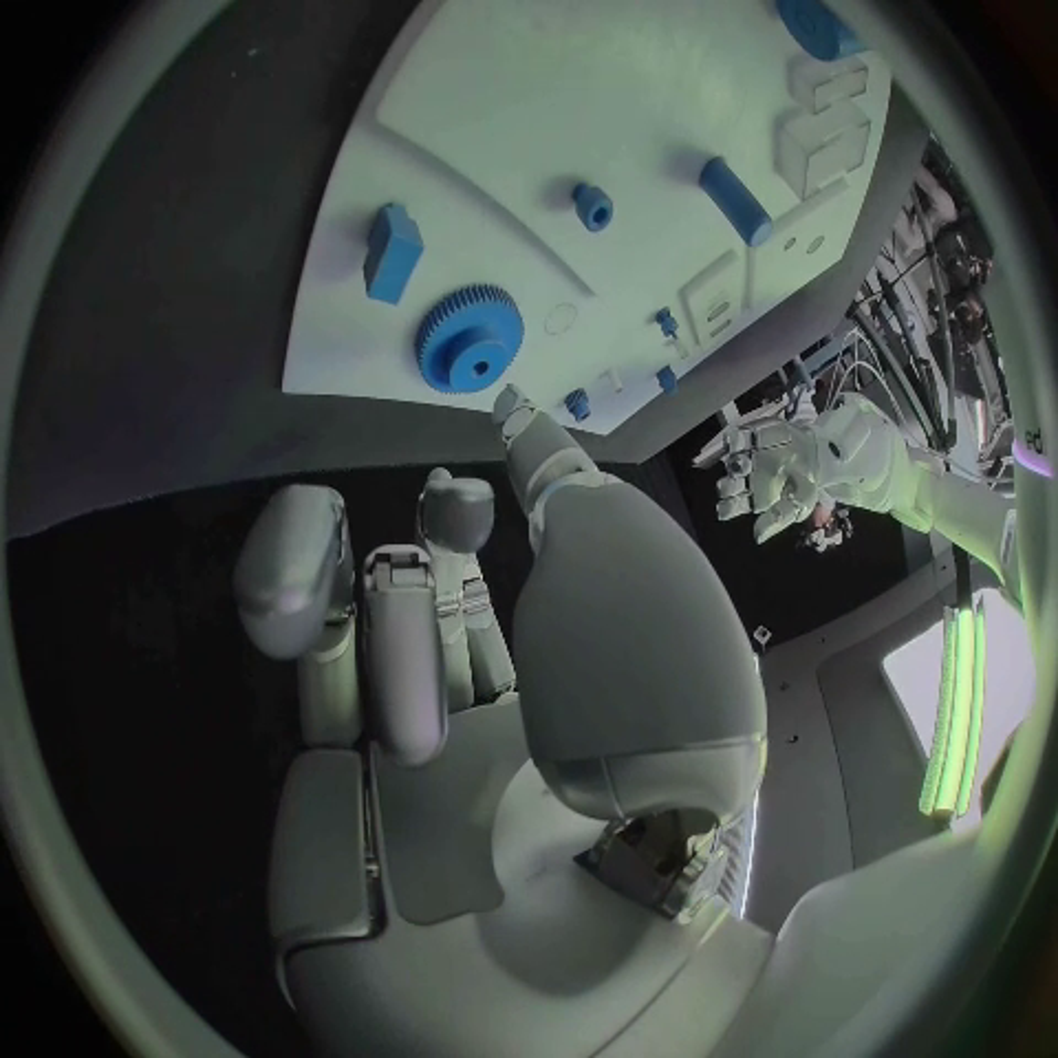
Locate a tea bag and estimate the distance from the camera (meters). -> There isn't a tea bag in this view.
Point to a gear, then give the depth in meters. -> [470, 340], 0.131 metres
